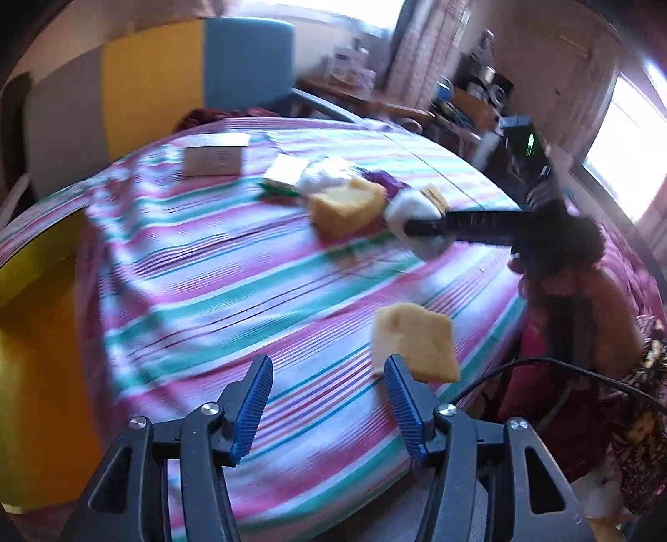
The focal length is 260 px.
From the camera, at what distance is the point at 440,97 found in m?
1.362

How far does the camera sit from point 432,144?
2.185 ft

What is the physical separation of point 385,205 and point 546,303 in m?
0.209

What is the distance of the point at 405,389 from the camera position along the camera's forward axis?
9.1 cm

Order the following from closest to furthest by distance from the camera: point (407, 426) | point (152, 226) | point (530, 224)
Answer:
point (407, 426) < point (530, 224) < point (152, 226)

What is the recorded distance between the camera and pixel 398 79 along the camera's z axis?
3.770 feet

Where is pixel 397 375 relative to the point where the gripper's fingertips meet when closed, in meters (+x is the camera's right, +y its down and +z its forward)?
(0.029, 0.001, -0.030)

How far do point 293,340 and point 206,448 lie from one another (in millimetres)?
143

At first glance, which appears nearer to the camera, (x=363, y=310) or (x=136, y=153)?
(x=363, y=310)

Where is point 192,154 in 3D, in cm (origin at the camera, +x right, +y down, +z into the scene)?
(-19.0, -19.1, 28.8)

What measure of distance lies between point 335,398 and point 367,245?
0.581 feet

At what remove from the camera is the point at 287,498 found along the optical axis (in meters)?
0.128

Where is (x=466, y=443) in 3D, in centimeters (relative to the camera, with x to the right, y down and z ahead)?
(4.1, 4.5, 5.8)

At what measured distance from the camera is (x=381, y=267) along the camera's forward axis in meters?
0.273

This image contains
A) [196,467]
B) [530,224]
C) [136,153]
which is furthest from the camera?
[136,153]

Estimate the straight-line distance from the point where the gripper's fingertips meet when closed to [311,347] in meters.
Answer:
0.071

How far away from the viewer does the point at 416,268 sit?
0.932ft

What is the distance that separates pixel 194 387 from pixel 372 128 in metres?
0.767

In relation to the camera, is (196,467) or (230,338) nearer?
(196,467)

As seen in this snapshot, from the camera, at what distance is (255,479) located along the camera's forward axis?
131 millimetres

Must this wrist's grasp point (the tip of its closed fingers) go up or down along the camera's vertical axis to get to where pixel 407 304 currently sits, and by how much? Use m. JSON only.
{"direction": "up", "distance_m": 0.024}

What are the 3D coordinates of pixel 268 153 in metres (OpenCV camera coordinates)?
(-0.103, -0.239, 0.391)

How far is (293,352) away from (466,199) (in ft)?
1.545

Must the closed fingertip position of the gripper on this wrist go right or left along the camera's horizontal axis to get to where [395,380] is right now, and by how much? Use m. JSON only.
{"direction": "right", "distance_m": 0.029}

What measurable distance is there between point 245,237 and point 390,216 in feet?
0.503

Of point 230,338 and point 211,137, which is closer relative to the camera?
point 230,338

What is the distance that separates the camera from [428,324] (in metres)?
0.191
